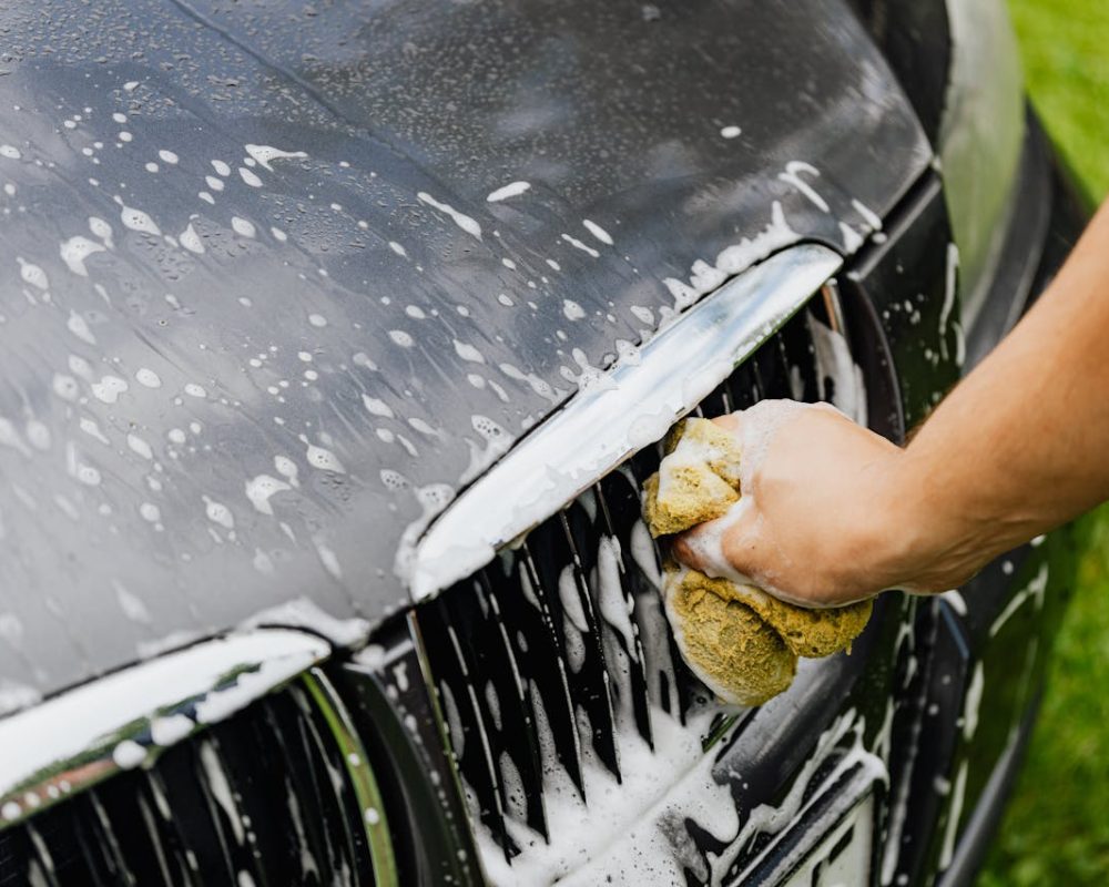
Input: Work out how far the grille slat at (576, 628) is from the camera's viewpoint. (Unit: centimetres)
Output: about 111.2 cm
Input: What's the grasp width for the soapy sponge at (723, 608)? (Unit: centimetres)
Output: about 11.1 cm
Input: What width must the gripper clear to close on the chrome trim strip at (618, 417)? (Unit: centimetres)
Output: about 4.2 cm
